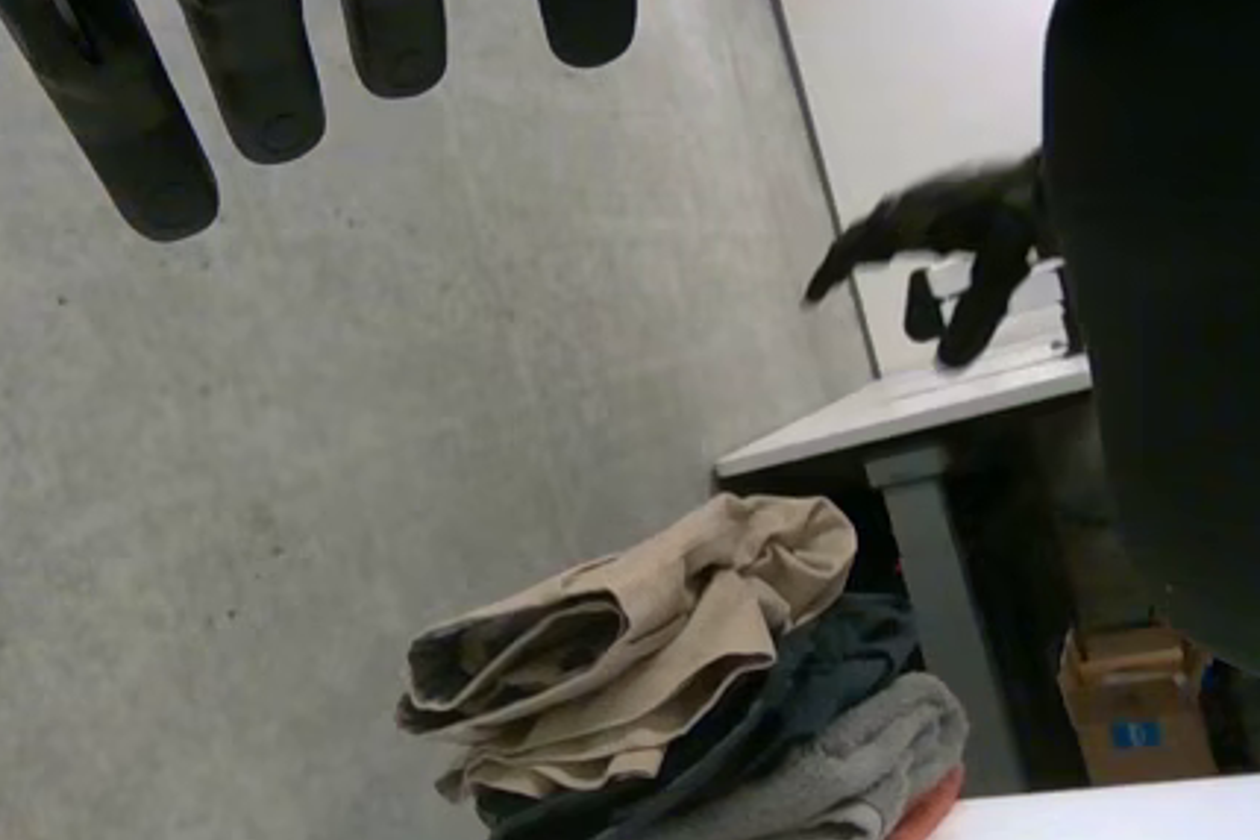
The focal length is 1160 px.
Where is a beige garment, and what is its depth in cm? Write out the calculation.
Pixel: (565, 638)
Edges: (414, 731), (850, 526)
Size in the image = √((850 − 414)² + (731 − 526)²) = 482 px
True size ≈ 24.8 cm
Distance = focal length × true size / size in the image = 1160 × 24.8 / 482 = 59.7 cm
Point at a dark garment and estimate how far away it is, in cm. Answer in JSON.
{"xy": [838, 656], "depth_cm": 56.4}
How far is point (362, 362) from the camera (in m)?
1.097
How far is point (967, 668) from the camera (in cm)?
166.5
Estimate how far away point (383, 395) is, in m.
1.114
